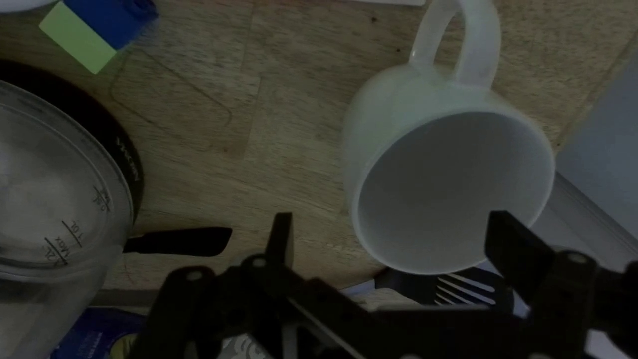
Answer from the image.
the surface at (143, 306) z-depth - 342 mm
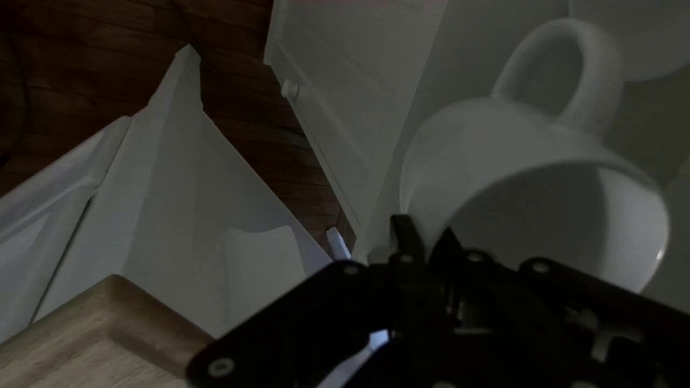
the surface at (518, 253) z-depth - 211 mm
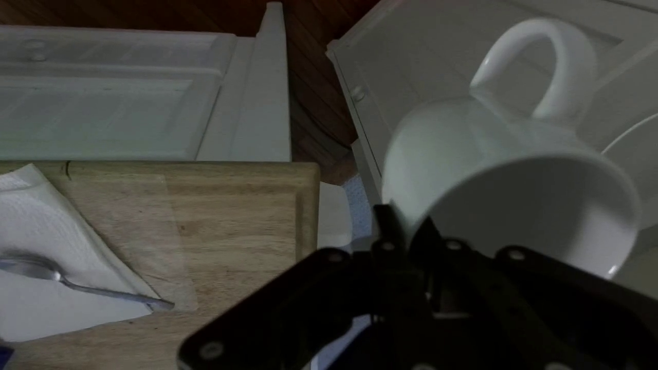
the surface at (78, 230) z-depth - 308 mm
